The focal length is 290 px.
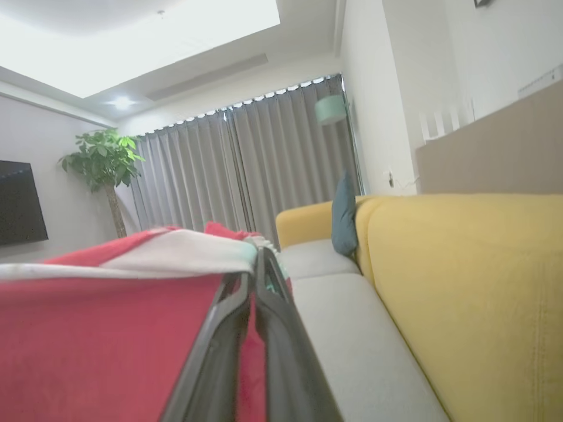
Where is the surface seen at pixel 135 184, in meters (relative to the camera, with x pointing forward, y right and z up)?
(3.888, -2.035, 0.371)

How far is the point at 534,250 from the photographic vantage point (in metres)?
0.355

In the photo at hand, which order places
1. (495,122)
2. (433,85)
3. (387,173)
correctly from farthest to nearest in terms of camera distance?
(387,173), (433,85), (495,122)

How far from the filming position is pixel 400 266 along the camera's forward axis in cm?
84.2

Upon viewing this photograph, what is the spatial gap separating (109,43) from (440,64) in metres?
2.472

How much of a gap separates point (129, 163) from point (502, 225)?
3485 millimetres

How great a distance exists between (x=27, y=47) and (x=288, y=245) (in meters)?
2.725

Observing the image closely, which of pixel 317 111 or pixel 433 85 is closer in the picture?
pixel 433 85

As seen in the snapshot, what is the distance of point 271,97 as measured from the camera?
3686mm

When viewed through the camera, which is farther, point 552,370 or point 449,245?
point 449,245

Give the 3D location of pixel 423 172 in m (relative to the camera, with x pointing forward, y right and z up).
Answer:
(1.495, 0.687, 0.183)

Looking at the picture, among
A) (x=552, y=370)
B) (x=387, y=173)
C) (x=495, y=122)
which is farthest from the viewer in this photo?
(x=387, y=173)

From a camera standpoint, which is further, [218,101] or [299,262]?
[218,101]

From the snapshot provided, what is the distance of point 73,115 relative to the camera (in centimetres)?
307.0

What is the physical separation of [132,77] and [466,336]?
11.377 ft

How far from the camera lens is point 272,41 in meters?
3.115

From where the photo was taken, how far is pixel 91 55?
2.452 meters

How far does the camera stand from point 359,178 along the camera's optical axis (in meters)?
3.591

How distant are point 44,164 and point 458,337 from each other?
133.80 inches

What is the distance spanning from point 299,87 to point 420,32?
219.4 centimetres

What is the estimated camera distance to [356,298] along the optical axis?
1086 mm

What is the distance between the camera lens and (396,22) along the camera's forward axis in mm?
1592

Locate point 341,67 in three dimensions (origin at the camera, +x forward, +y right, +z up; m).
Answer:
(3.509, 0.676, 1.641)
